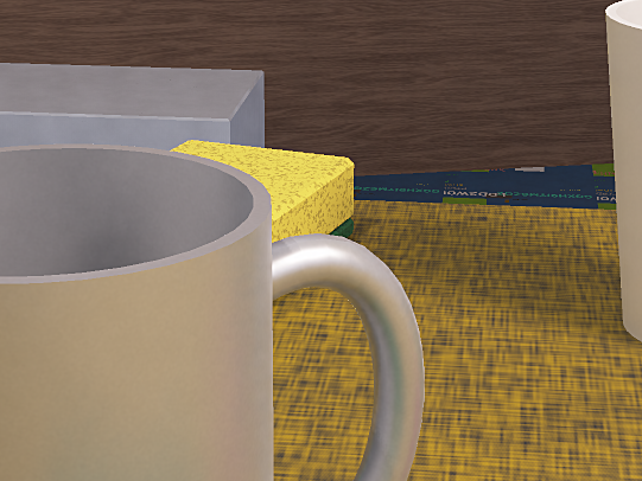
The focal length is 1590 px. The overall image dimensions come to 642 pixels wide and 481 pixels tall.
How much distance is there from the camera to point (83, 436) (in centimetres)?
23.7

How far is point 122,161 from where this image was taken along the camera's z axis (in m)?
0.296

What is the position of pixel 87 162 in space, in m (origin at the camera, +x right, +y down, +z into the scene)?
(-0.044, -0.015, 0.297)

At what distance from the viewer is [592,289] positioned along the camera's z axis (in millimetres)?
525

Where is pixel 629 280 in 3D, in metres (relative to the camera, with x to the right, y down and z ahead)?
(0.093, 0.012, 0.481)

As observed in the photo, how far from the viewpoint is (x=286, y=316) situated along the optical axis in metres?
0.502

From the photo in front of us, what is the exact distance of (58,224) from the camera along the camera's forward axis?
301 millimetres

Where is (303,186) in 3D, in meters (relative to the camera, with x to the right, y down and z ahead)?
(-0.006, -0.018, 0.536)

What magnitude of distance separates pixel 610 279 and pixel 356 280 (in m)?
0.260

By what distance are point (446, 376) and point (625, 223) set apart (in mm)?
73

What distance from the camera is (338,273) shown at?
290 mm

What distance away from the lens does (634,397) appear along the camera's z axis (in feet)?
1.458

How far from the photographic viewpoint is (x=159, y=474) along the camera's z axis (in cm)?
24.5

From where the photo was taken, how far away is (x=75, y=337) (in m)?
0.232
